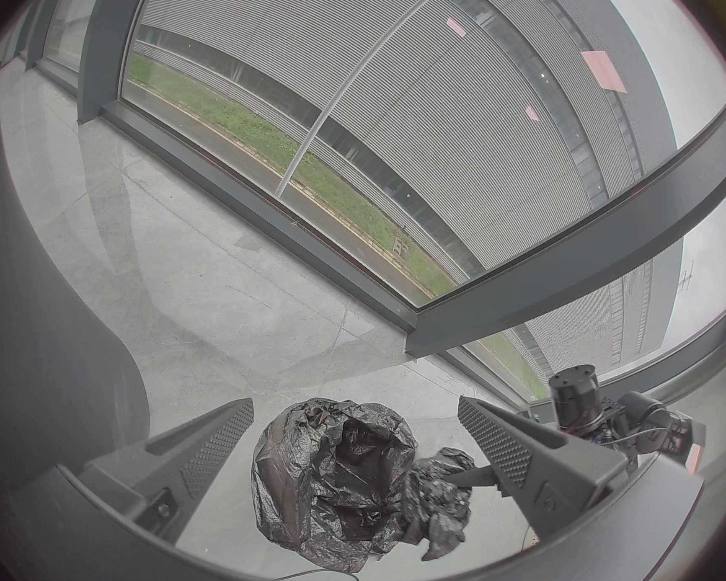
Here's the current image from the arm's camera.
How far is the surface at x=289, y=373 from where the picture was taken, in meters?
Somewhere near 0.438 m.

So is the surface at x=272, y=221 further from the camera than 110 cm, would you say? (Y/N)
N.

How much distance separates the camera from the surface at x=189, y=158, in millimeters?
438 mm, roughly.

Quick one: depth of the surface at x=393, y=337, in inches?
Roughly 27.7 in from the viewpoint.

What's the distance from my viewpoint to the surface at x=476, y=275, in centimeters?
Looks like 63.5 cm.

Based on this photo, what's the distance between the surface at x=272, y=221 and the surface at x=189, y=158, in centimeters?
31.6 cm or so.

